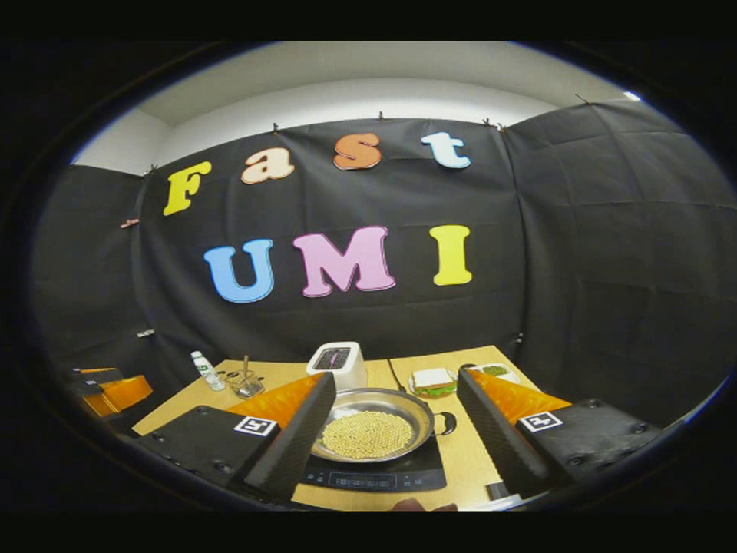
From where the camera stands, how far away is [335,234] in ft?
2.903

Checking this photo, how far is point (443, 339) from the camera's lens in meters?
0.917

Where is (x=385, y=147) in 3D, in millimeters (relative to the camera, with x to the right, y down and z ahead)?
(51, -625, 826)

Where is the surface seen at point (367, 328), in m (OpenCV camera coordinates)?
(-0.007, 0.236, 0.922)

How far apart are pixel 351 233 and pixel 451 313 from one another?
21.12 inches

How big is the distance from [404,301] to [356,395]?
20.10 inches

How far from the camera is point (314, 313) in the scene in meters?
0.930

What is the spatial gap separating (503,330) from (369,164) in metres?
1.009

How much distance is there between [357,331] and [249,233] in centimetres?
67.6

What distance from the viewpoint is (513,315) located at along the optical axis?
0.894m

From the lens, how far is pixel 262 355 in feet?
3.185

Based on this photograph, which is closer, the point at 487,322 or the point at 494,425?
the point at 494,425

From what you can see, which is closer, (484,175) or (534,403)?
(534,403)

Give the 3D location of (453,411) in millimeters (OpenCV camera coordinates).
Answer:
(200, 372, 446)

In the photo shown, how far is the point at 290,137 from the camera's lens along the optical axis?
2.709 feet

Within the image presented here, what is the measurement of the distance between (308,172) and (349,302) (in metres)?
0.647

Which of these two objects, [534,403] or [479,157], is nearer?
[534,403]

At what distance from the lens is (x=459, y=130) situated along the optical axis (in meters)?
0.794

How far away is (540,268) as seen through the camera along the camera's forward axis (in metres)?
0.786

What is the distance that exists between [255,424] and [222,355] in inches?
47.35

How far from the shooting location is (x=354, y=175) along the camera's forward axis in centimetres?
85.0
